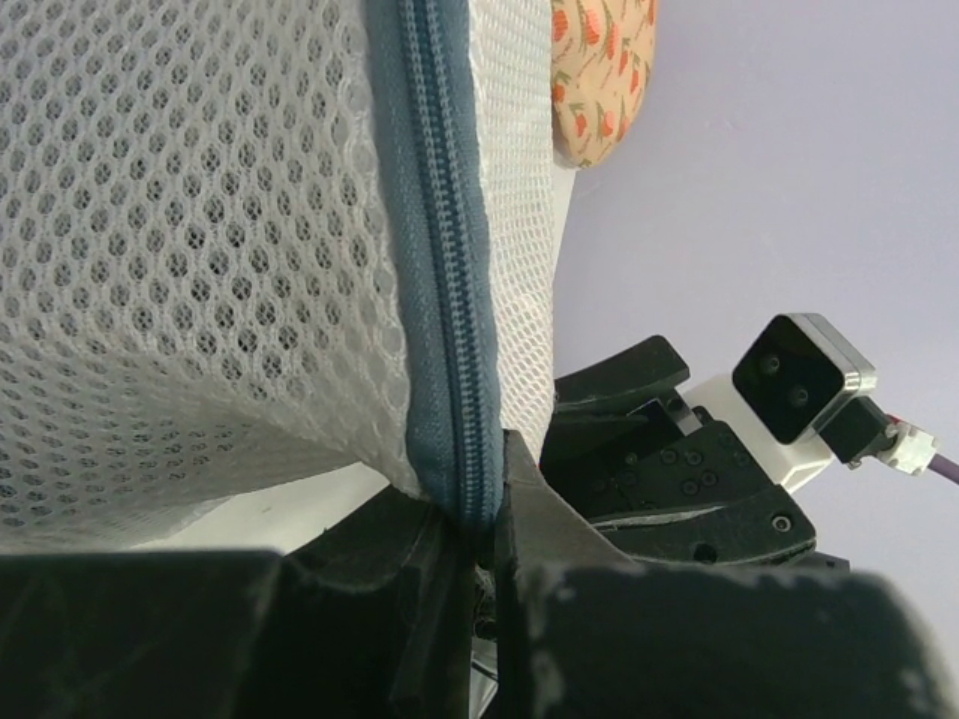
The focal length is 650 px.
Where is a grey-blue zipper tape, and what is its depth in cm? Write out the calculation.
Location: (445, 433)
Endpoints: (398, 266), (489, 258)
Span in pixels = √((489 - 398)² + (266 - 258)²) = 91 px
Actual span ≈ 1.2 cm
Distance from the camera = focal length · actual span / span in pixels = 650 · 1.2 / 91 = 8.6 cm
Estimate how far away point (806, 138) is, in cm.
63.7
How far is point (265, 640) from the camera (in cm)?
3.4
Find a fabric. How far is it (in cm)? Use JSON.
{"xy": [609, 98], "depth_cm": 55.9}
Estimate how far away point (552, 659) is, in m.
0.03
